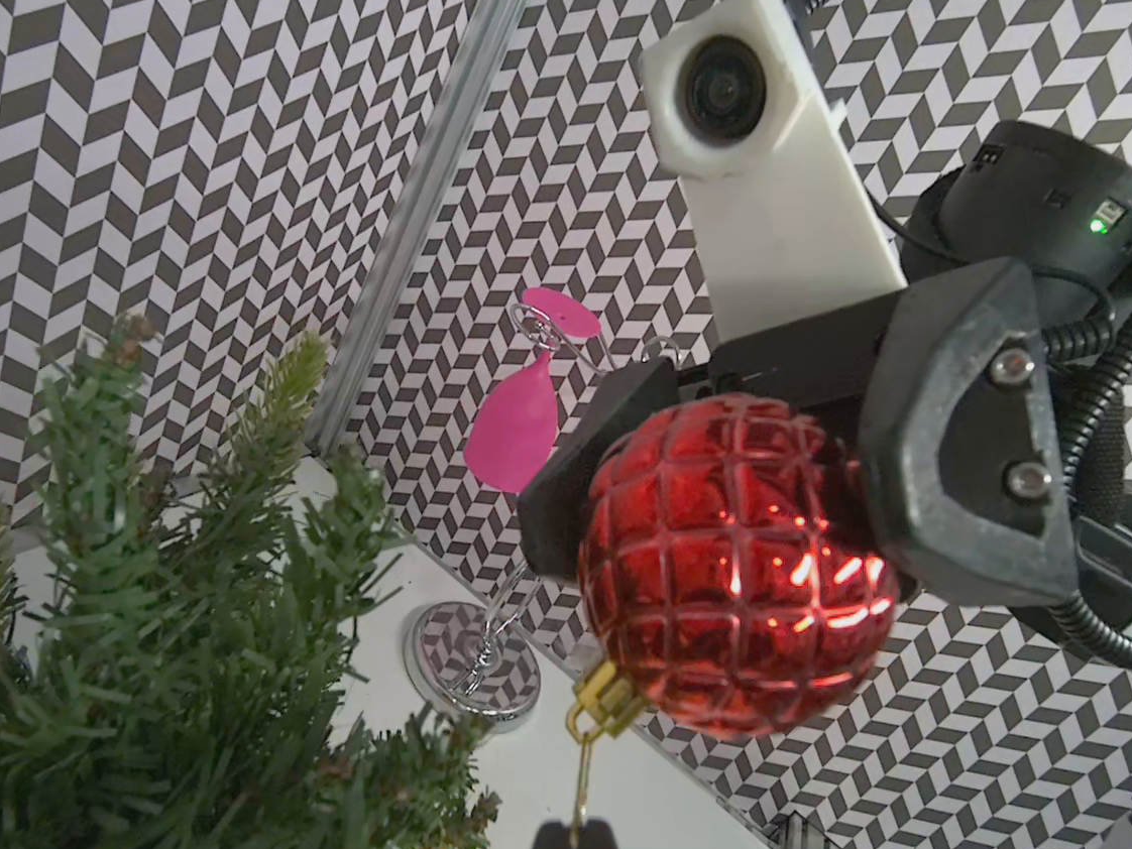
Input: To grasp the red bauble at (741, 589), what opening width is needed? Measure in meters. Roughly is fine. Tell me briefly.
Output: The breadth of the red bauble at (741, 589) is about 0.05 m.
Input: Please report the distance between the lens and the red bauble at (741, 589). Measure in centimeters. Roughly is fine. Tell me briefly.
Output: Along the camera's viewing axis, the red bauble at (741, 589) is 11 cm out.
